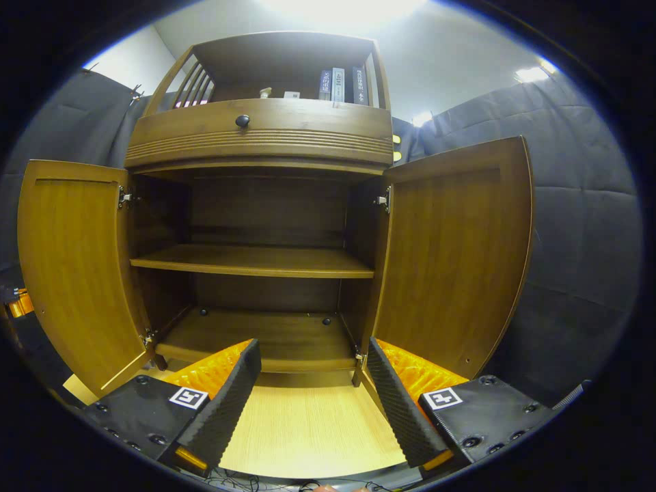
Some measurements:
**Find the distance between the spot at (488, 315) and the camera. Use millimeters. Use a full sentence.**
The spot at (488, 315) has a depth from the camera of 144 mm.

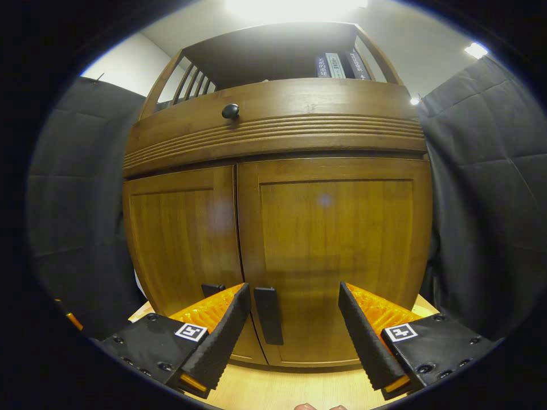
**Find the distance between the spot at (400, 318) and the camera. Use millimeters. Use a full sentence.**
The spot at (400, 318) has a depth from the camera of 67 mm.

